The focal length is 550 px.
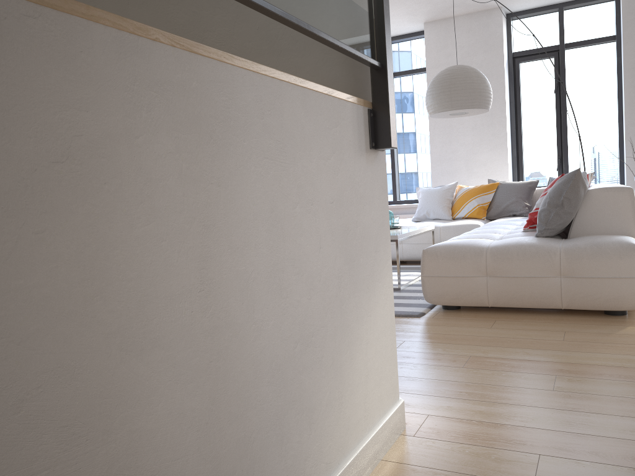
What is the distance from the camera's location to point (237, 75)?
1.04m

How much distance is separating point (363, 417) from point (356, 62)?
1.06 m

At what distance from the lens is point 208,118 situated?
956mm

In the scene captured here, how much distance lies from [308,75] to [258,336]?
0.91 metres

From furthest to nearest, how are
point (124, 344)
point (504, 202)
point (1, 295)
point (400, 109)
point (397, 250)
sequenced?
point (400, 109) > point (504, 202) > point (397, 250) > point (124, 344) > point (1, 295)

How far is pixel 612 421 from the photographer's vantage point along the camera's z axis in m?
1.77

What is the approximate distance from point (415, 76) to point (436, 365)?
623 centimetres

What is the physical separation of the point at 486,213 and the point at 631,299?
305 centimetres

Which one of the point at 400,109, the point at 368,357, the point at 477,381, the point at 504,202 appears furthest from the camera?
the point at 400,109

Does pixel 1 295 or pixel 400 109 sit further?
pixel 400 109

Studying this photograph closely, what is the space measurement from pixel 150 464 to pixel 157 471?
0.02 metres

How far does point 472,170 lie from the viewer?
7.21 meters

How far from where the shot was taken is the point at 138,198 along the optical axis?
805mm

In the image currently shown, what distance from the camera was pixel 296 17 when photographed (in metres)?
1.18

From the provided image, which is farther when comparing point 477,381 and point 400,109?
point 400,109

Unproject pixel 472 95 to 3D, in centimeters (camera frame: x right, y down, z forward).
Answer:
(135, -123, 477)

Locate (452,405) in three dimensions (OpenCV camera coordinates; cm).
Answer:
(49, 60, 199)

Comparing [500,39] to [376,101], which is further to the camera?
[500,39]

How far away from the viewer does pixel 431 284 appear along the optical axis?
3.49m

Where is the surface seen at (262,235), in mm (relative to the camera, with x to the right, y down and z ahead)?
(-110, -4, 1100)

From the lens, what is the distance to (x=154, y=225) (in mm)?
833

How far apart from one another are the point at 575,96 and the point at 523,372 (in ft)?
19.0

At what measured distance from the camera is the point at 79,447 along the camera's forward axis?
0.70 m
